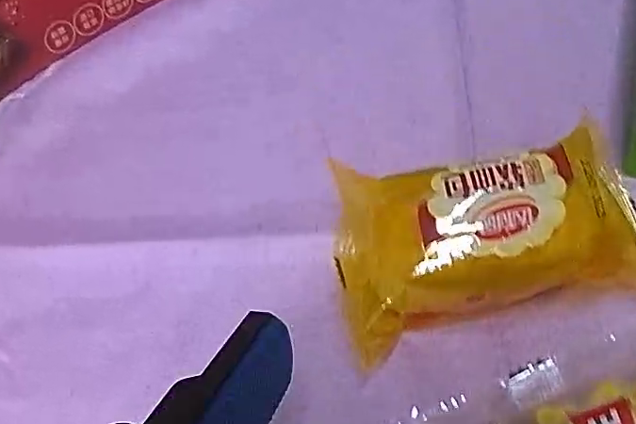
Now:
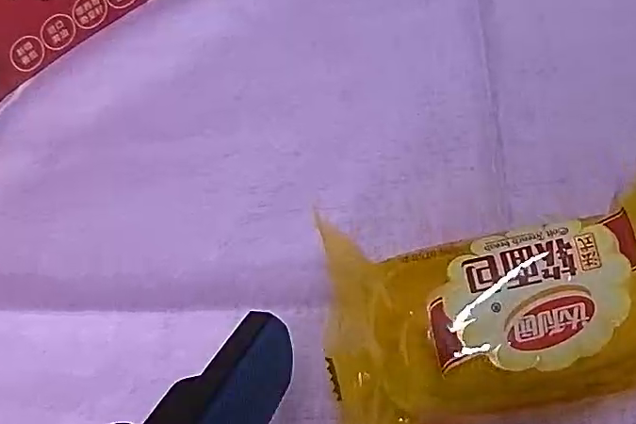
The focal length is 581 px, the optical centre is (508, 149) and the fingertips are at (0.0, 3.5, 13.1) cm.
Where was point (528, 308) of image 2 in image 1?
[489, 210]
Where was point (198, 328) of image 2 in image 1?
[217, 256]
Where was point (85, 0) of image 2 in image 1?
out of view
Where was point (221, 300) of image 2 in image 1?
[240, 230]
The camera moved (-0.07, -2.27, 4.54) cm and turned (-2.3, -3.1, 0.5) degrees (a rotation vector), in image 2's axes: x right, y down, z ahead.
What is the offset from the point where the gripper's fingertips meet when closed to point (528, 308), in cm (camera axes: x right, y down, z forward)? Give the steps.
In image 1: (489, 210)
Lens distortion: small
With the camera's turn undone = (489, 210) rotated by (2.3, 3.1, -0.5) degrees = (521, 187)
Parallax in y = 187 - 308 = -121 px
Pixels from centre = 187 - 149 = 38 px
Depth = (focal length · move down - pixels from centre · move ahead) / parallax = (581 · (-2.27) - 38 · 4.54) / (-121) = (-1318.87 - 172.52) / (-121) = -1491.39 / (-121) = 12.3 cm
Right of the camera = (x - centre x) · depth / focal length = (528 - 508) · 12.3 / 581 = 0.4 cm
Down from the camera = (y - centre y) · depth / focal length = (308 - 149) · 12.3 / 581 = 3.4 cm
From the fingertips = (right, down, depth) - fingertips = (0.4, 3.4, 12.3) - (0.0, 3.5, 13.1) = (0.4, -0.1, -0.8) cm
Between the fingers? yes
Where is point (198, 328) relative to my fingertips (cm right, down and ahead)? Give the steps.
In image 1: (217, 256)
Lens distortion: too large to triangulate
Depth by eye ≈ 14.9 cm
Right of the camera ≈ -9.2 cm
Down from the camera ≈ 5.3 cm
From the fingertips = (right, down, depth) - fingertips = (-9.2, 5.3, 14.9) - (0.0, 3.5, 13.1) = (-9.2, 1.8, 1.8) cm
Between the fingers? no
